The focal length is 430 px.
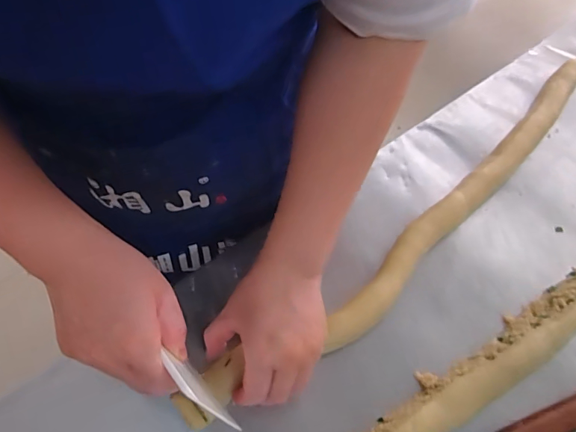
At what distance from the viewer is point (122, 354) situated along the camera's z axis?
0.910 ft

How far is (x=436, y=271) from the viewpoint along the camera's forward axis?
0.48 meters

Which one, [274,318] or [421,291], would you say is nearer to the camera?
[274,318]

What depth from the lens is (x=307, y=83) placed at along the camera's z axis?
1.168 feet

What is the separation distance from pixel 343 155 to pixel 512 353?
0.807 ft

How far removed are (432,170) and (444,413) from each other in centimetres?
30.3

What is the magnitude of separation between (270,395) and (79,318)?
0.17 meters

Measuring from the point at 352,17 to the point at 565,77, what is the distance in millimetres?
438

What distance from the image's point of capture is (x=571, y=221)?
1.671ft

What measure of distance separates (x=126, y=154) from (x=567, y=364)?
0.46 m

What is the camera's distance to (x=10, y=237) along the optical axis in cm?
29.0

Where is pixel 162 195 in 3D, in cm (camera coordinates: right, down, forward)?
(-12.2, -1.8, 41.4)

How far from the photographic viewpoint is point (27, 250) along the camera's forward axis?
29.0 centimetres

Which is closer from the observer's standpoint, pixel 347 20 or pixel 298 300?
pixel 347 20

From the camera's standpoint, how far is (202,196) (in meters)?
0.43

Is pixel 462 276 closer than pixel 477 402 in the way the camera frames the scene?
No

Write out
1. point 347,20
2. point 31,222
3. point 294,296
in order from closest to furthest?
point 31,222
point 347,20
point 294,296

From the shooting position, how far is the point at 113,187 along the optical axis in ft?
1.31

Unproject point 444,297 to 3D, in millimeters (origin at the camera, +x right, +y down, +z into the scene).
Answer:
(169, 89, 460)

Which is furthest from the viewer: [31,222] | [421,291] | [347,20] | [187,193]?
[421,291]

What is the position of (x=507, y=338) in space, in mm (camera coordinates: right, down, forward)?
(215, 122, 417)

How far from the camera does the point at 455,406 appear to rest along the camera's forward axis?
14.33 inches

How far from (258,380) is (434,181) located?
1.120 ft
